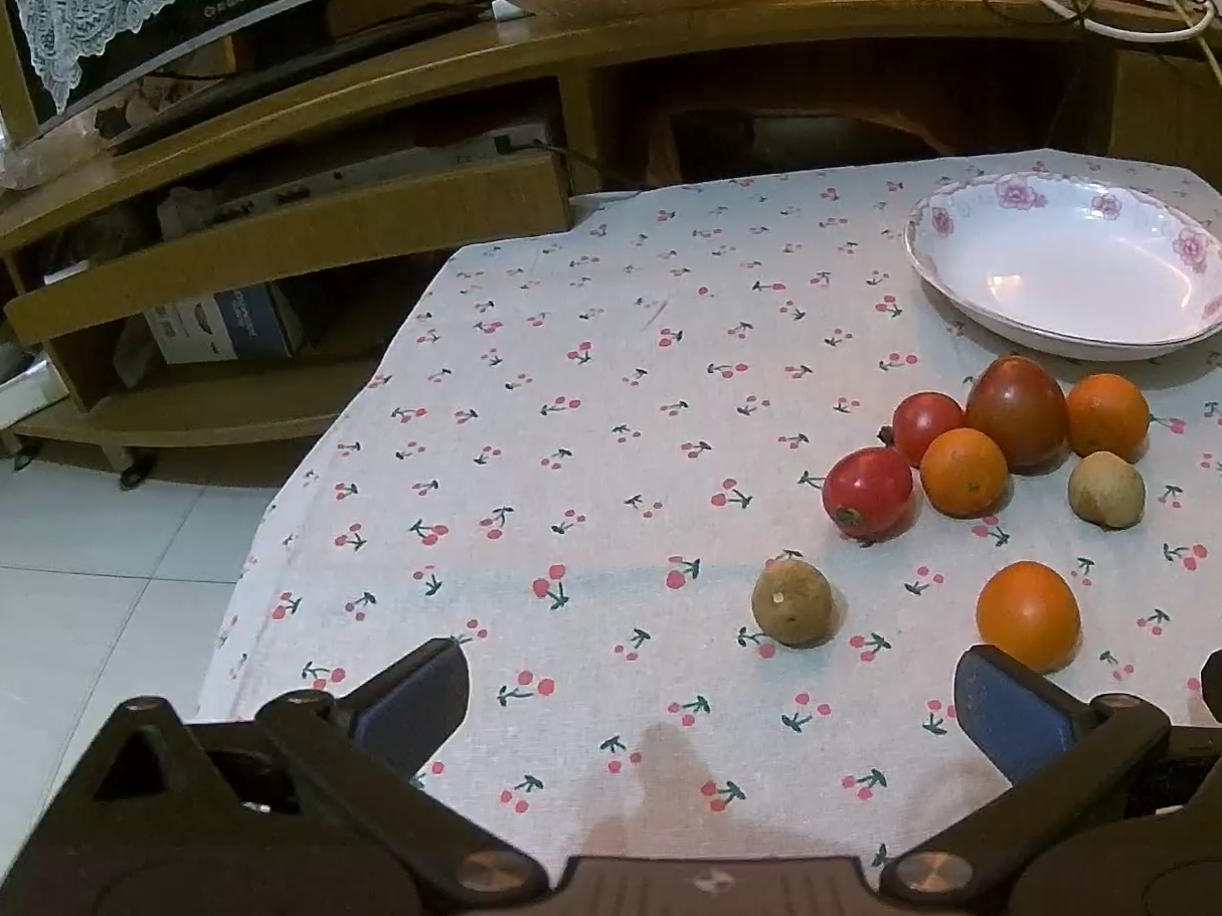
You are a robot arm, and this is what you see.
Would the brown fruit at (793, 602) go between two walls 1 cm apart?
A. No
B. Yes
A
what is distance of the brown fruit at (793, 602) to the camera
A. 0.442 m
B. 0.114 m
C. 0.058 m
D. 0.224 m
D
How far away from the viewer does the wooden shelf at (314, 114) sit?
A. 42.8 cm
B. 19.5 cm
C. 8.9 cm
A
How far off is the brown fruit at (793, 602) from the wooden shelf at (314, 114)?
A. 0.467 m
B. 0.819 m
A
